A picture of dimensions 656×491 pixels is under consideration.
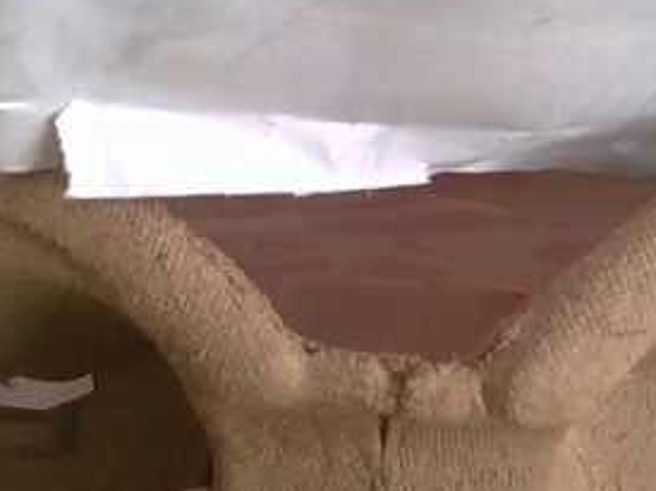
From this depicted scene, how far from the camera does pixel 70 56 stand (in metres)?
0.067

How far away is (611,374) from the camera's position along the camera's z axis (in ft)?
0.238

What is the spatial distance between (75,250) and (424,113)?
0.031m

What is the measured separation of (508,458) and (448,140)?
2.8 cm

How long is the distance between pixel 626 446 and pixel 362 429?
0.046 metres

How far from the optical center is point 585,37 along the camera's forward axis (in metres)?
0.073

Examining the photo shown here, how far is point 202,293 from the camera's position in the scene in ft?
0.237

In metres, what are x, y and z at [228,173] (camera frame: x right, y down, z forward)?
(-0.008, -0.006, 0.076)

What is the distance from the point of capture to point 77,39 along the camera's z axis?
66 mm

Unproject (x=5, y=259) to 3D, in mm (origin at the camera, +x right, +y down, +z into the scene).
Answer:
(-27, 1, 80)

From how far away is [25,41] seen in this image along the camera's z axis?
0.065 meters

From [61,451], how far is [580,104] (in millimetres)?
69

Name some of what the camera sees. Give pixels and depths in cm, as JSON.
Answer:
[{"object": "carrier", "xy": [381, 429], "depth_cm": 7.4}]

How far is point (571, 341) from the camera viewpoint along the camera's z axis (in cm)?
7.1

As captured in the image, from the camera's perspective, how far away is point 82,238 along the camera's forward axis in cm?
7.3
